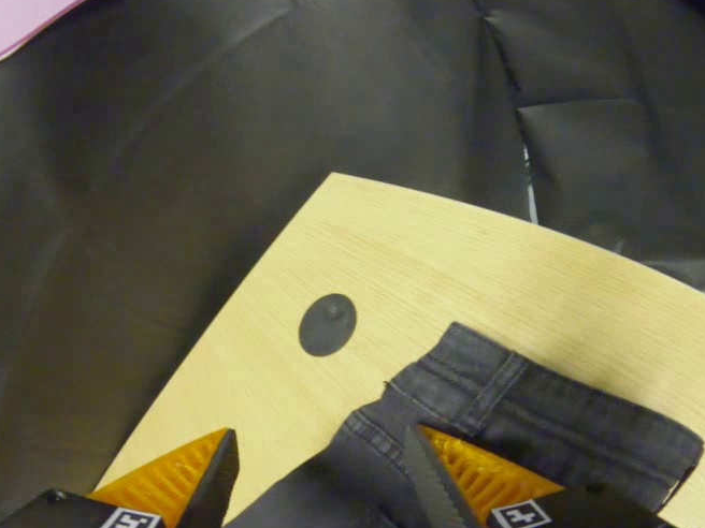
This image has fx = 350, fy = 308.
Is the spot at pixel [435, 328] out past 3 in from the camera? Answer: Yep
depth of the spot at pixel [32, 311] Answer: 8.3 in
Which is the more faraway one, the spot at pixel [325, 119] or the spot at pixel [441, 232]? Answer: The spot at pixel [325, 119]
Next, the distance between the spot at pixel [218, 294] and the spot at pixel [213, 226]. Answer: 3.5 in
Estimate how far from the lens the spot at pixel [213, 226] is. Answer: 12.8 in
